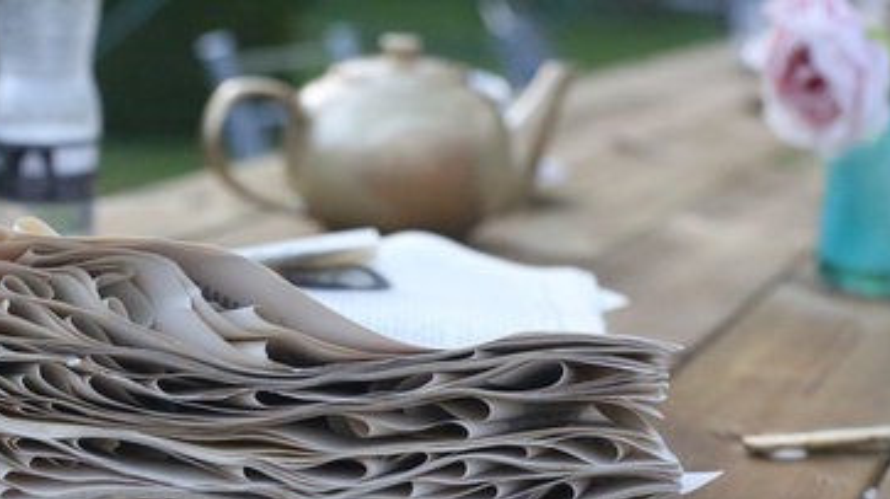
The longest side of the gold teapot near (399,138) is approximately 0.22 m.
The real-world width of the teapot handle near (220,121) is close to 0.06 m.
End to end, the teapot spout near (537,121) spans about 0.09 m.
From the image, the width of the teapot spout near (537,121) is estimated at 0.03 m.
